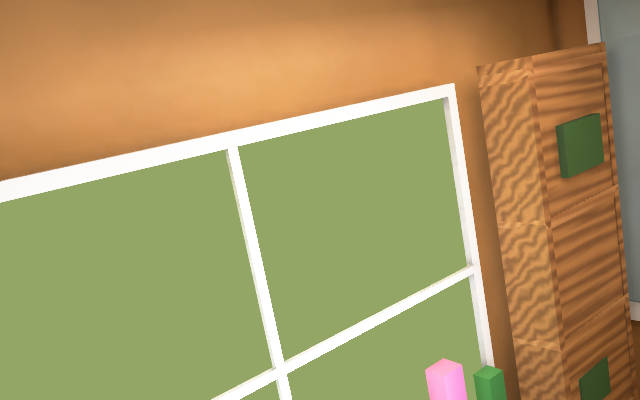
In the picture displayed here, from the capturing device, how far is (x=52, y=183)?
1027mm

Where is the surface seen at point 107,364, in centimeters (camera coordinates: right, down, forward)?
(-41.7, 32.3, 110.7)

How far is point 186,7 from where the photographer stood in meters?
1.243

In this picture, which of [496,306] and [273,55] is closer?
[273,55]

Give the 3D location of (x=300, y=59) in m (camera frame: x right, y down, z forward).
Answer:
(-0.049, -0.356, 1.431)

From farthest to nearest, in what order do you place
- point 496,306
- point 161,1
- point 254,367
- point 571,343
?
1. point 496,306
2. point 571,343
3. point 254,367
4. point 161,1

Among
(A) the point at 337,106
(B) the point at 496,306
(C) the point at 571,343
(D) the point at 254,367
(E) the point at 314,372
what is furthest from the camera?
(B) the point at 496,306

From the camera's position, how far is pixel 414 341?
5.354 feet

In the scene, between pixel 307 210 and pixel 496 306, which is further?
pixel 496 306

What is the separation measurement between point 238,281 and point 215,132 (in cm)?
34.4

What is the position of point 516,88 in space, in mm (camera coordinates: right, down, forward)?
(570, -324, 1638)

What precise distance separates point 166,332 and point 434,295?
0.828 meters

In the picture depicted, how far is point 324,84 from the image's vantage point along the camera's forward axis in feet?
4.853

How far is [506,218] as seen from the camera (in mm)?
1784

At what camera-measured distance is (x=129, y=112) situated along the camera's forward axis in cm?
117.6

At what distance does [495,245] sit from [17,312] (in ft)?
4.862

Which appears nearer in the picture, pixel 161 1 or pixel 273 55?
pixel 161 1

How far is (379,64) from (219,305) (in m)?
0.807

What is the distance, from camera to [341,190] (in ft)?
4.753

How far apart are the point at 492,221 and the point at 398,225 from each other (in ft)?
1.687

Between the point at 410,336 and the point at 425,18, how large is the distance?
944mm

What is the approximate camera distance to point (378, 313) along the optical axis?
1.534m

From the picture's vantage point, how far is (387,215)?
5.085 feet
